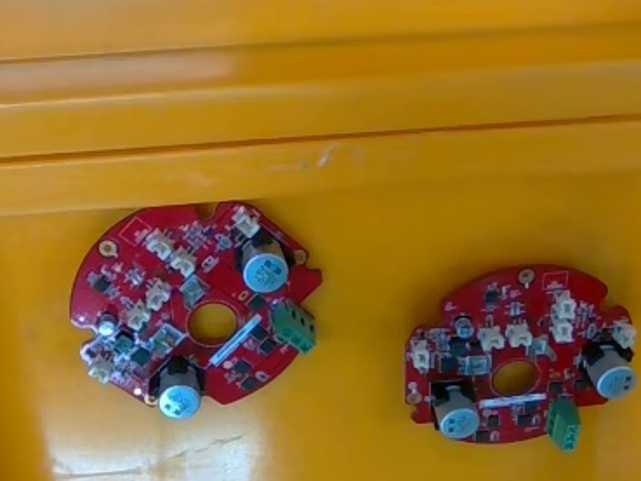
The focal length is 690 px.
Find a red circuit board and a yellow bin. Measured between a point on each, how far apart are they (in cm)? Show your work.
Red circuit board: at (120, 273), depth ~ 24.9 cm
Yellow bin: at (428, 4), depth ~ 23.5 cm
Offset in the image plane ~ 14.4 cm
Depth offset = 24.9 - 23.5 = 1.4 cm
Straight-line distance = sqrt(offset in the image plane**2 + depth offset**2) = sqrt(14.4**2 + 1.4**2) = 14.5 cm
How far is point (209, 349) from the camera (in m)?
0.271
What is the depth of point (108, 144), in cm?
18.3
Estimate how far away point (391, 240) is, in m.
0.264
